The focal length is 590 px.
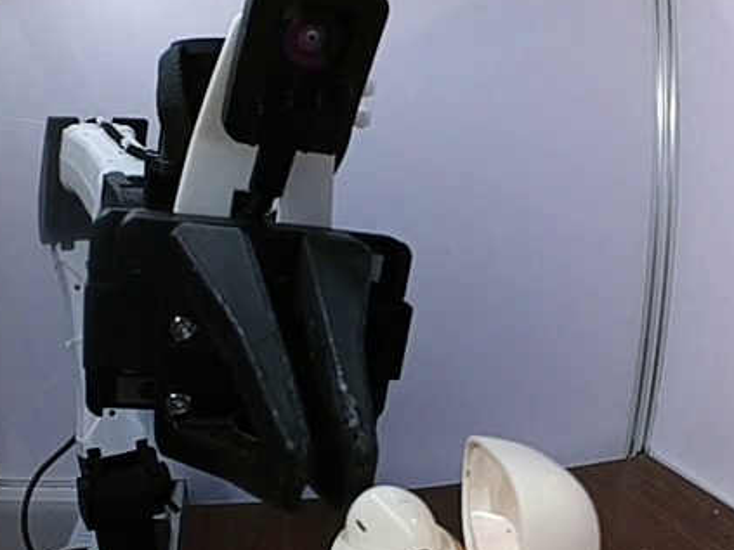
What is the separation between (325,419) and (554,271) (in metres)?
0.761

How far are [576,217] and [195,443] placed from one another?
2.558 feet

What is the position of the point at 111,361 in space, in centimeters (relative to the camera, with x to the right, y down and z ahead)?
(-7.7, 2.5, 16.5)

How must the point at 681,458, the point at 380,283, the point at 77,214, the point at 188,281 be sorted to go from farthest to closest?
the point at 681,458 > the point at 77,214 > the point at 380,283 > the point at 188,281

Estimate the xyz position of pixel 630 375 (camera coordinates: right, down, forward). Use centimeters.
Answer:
(43.2, 16.0, 88.8)

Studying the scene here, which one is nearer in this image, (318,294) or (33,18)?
(318,294)

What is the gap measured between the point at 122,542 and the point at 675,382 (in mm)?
802

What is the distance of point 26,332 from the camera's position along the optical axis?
0.660 meters

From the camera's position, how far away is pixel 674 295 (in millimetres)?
845

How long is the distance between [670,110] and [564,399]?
49.2 centimetres

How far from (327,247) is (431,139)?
2.077 ft

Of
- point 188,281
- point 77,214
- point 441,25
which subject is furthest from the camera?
point 441,25

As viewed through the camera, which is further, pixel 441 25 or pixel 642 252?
pixel 642 252

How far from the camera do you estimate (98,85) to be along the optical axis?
648 millimetres

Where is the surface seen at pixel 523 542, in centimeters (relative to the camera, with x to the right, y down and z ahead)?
(1.9, 3.2, 6.4)

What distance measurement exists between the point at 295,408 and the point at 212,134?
0.312 ft

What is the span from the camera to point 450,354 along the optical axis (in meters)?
0.801

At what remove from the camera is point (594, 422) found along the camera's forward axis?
2.886 feet

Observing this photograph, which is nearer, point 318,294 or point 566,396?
point 318,294

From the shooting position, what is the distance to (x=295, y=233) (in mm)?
163

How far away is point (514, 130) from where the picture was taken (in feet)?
2.578

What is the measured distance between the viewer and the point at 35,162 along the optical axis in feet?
2.100

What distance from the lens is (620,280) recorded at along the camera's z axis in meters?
0.858
